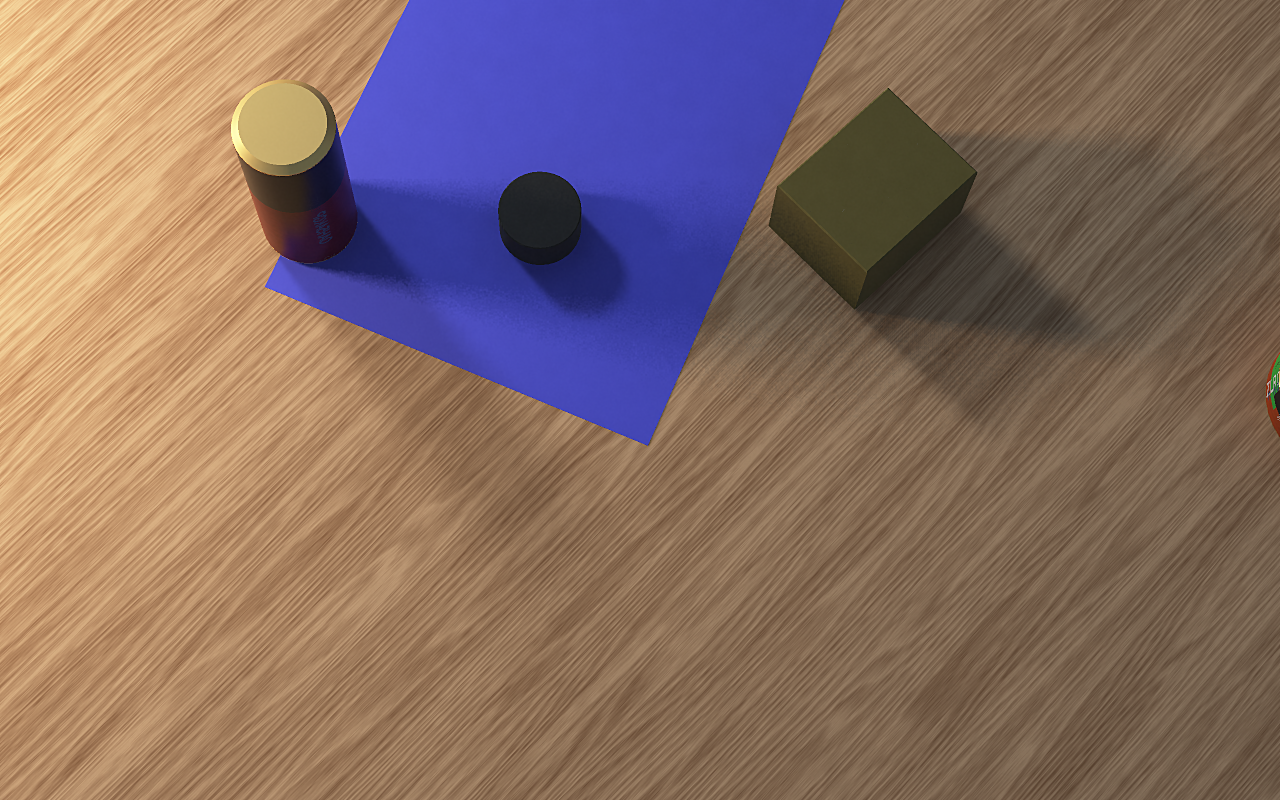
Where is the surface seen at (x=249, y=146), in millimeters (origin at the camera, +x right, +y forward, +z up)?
(-197, 1187, 128)

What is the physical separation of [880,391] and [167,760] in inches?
16.95

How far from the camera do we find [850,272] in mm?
1275

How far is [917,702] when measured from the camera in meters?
1.249

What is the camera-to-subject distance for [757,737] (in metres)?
1.241

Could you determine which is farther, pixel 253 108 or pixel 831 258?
pixel 831 258

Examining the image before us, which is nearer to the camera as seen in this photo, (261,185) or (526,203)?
(261,185)

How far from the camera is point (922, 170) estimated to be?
1274 mm

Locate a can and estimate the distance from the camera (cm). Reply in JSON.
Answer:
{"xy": [295, 170], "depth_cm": 118.7}

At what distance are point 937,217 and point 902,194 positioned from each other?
3.0 centimetres

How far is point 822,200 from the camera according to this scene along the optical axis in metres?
1.267

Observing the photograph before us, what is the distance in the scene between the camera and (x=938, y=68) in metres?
1.358

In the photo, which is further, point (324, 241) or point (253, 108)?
point (324, 241)

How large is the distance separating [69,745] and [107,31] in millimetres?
410

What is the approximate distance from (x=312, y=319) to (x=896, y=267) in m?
0.325

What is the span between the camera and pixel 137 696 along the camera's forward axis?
4.063 feet

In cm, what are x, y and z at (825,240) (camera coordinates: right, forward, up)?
(10.0, 127.1, 8.6)

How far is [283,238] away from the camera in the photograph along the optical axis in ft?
4.186
